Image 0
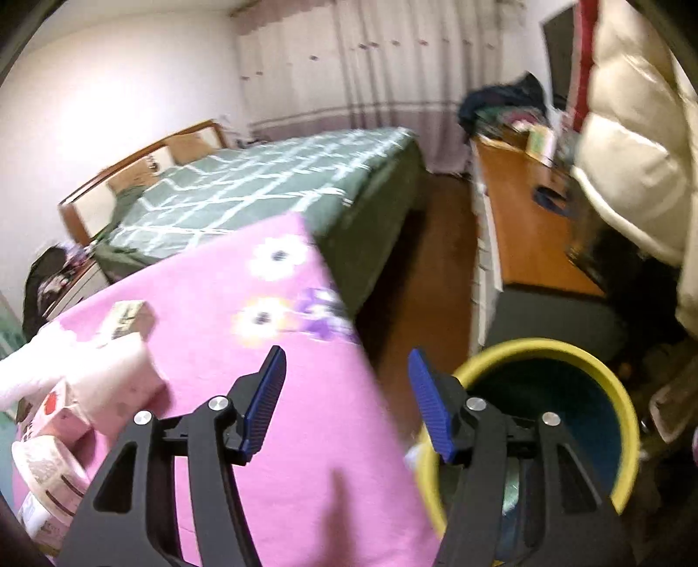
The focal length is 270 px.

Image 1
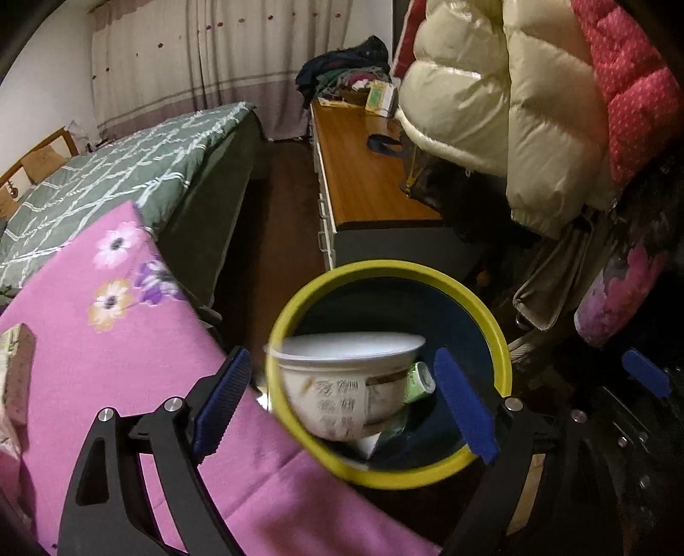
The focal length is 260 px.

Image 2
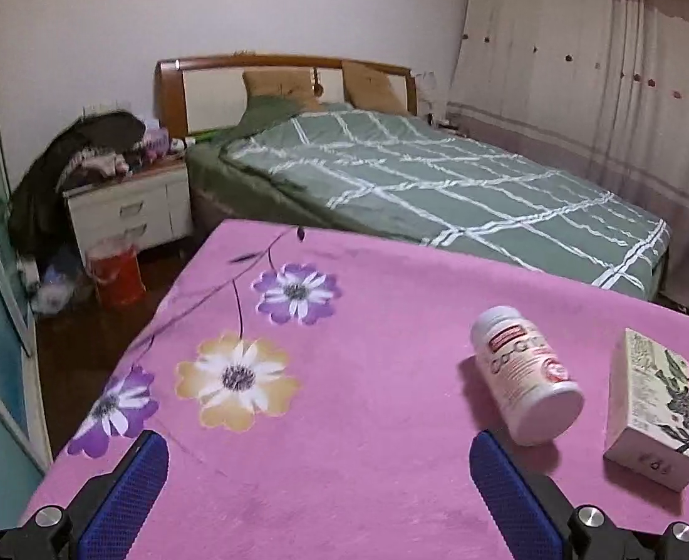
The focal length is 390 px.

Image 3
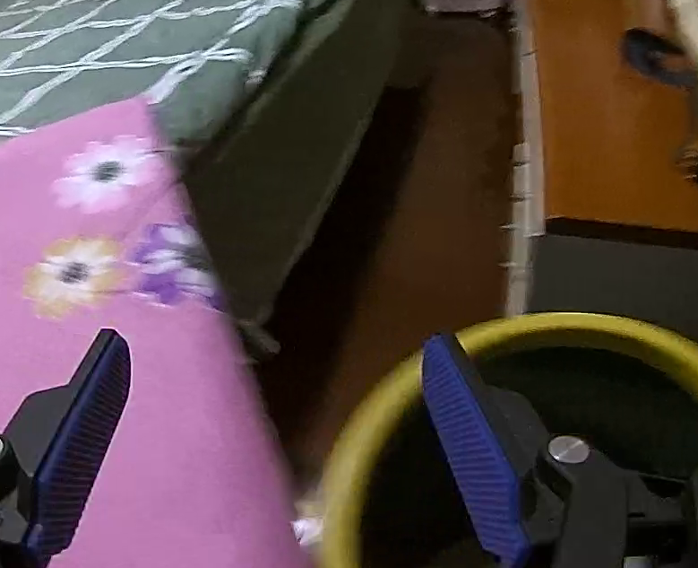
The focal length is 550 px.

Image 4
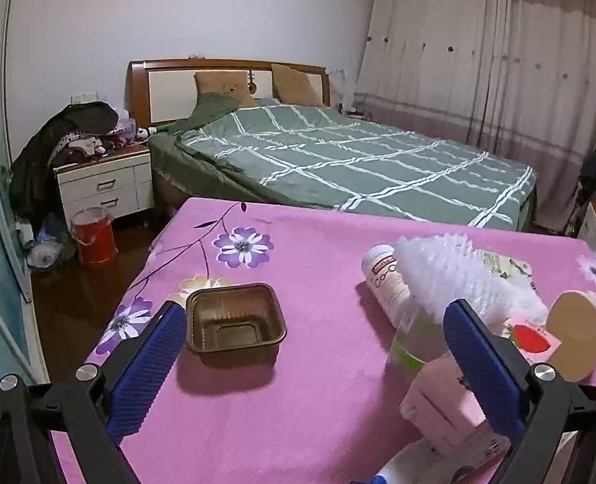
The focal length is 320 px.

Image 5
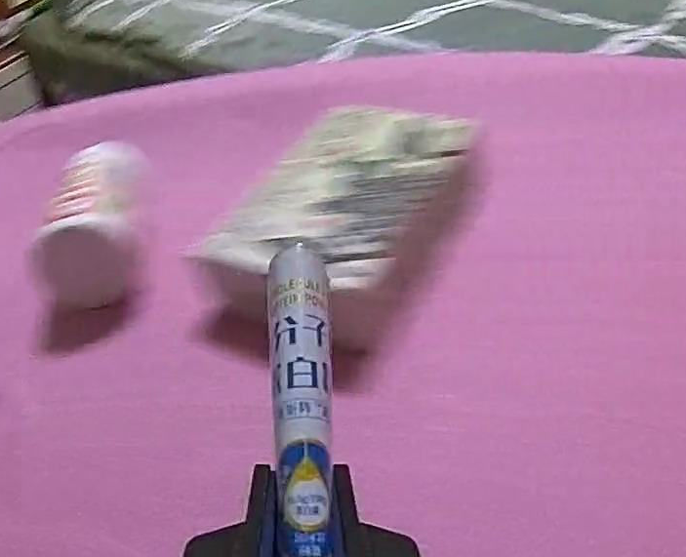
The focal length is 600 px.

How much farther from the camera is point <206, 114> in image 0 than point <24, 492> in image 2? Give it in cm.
172.8

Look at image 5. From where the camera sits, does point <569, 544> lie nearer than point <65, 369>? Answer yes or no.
Yes.

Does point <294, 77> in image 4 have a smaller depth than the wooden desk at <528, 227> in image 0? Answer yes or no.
No.

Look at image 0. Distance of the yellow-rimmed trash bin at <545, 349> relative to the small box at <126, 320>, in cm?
45.3

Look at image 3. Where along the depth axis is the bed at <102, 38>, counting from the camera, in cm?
113.9

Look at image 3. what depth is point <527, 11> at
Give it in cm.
102.6

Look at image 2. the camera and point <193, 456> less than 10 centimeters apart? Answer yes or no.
No.

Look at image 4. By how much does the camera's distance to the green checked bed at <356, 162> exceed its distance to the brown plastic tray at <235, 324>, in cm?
115.8

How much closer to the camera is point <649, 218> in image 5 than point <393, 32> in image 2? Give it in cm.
226.0

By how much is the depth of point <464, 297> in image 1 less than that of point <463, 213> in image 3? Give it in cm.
125.9

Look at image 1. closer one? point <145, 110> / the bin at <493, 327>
bin at <493, 327>

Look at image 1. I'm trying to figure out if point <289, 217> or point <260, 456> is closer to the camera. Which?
point <260, 456>

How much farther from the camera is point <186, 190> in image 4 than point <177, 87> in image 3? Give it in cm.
67.5

